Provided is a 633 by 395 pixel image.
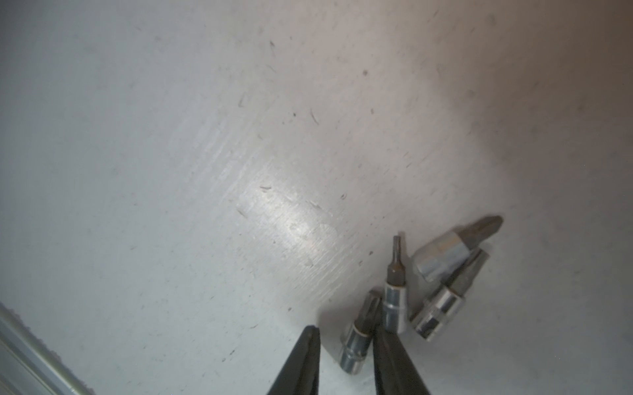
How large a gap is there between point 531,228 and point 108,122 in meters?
0.171

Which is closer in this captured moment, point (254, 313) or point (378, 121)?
point (378, 121)

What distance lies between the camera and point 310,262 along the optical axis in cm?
9.3

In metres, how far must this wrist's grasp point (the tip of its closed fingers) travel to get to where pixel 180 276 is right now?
0.075

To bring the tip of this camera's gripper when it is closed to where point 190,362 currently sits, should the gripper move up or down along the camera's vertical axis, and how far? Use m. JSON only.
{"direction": "down", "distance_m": 0.026}

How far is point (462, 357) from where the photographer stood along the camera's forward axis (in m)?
0.091

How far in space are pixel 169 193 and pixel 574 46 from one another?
0.501ft

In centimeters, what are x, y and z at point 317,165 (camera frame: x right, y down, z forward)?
(-0.2, -1.3, 8.5)

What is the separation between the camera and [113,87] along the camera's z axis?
8.9 centimetres

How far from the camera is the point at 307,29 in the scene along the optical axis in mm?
77

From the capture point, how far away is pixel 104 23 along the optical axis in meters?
0.085

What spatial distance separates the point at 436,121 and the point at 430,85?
11mm

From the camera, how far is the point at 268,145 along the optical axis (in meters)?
0.086

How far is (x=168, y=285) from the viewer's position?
106 mm

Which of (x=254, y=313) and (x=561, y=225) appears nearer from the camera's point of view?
(x=561, y=225)

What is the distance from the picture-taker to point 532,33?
69 millimetres

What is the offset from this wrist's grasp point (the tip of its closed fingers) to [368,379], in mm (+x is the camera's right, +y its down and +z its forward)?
(15, 22, 3)

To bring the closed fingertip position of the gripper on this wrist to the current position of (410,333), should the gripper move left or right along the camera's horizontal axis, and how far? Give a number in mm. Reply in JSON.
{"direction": "right", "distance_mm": 31}

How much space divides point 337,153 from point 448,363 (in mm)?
92

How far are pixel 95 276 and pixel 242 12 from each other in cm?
13.5

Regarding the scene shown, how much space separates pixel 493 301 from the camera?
0.085 metres

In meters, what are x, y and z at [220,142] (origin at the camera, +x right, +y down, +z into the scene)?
(-0.041, -0.022, 0.088)

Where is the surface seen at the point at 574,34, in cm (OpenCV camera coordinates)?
(7.6, -4.8, 6.7)

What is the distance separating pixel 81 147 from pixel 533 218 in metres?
0.184
